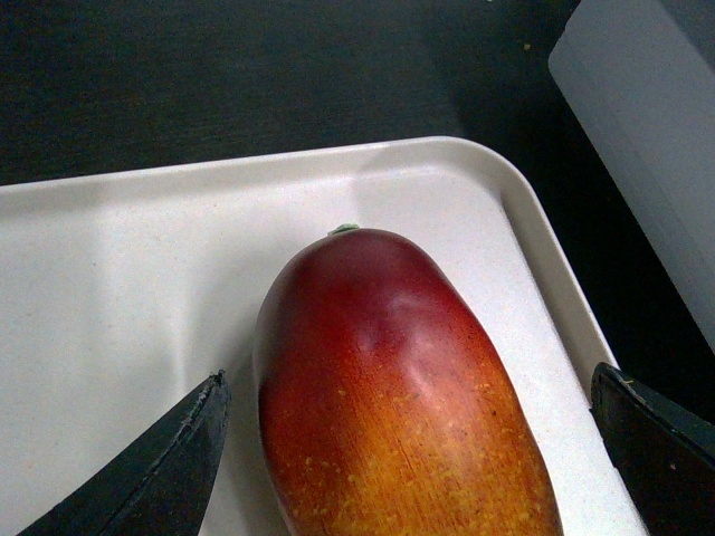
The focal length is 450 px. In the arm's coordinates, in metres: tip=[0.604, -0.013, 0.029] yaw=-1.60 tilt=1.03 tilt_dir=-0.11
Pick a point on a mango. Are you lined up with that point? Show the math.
Mango: pixel (391, 380)
Going straight down, the gripper lands at: (406, 379)
Gap right in the picture ≈ -0.005 m
Gap up in the picture ≈ -0.002 m
Picture right, in the arm's axes = (cos(yaw), sin(yaw)) = (cos(-1.60), sin(-1.60)) = (-0.029, -1.000)
Picture up, in the arm's axes = (-sin(yaw), cos(yaw)) = (1.000, -0.029)
Move = gap right * picture right + gap up * picture up = -0.005 * (-0.029, -1.000) + (-0.002) * (1.000, -0.029) = (-0.002, 0.005) m
New position = tip + move = (0.604, -0.013) + (-0.002, 0.005) = (0.602, -0.008) m
Length of the move = sqrt((-0.002)^2 + 0.005^2) = 0.005 m
Lined up (within 0.02 m)? 0.005 < 0.02, so yes
